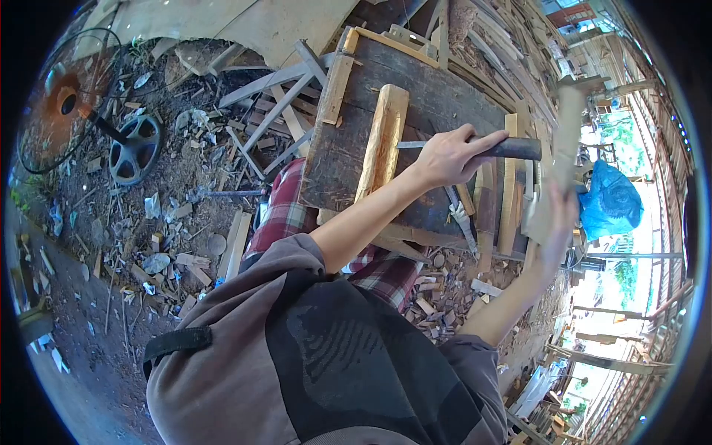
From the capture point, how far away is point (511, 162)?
0.49 m

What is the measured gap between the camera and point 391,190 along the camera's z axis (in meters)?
0.34

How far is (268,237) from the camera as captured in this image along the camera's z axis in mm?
500

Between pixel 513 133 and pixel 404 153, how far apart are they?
15.30 inches

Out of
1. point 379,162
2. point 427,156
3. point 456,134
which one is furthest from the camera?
point 379,162

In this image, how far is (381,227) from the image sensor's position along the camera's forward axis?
0.35 meters

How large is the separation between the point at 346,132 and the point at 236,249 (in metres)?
0.80

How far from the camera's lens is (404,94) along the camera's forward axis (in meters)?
0.38

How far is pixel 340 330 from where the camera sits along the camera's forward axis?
201mm

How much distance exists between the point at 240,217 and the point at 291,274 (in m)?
0.86

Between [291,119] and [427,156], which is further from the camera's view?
[291,119]

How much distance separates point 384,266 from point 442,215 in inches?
9.64

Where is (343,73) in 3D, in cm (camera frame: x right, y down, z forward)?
(-1.9, -29.3, 36.1)

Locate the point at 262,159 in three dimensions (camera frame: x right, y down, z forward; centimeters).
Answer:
(-43.5, -32.5, 99.5)

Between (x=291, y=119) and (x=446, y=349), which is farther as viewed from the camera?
(x=291, y=119)

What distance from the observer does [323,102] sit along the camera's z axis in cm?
35.9

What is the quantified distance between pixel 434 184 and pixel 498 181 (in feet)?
1.08

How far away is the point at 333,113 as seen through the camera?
0.36 meters

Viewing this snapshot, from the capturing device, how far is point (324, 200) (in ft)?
1.25

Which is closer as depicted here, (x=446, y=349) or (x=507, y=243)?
(x=446, y=349)

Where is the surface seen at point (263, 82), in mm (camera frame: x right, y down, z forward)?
(-349, -566, 705)

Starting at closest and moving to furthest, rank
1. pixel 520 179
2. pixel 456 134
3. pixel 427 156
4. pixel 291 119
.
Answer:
pixel 456 134 → pixel 427 156 → pixel 520 179 → pixel 291 119

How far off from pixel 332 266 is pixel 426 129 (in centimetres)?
33.9
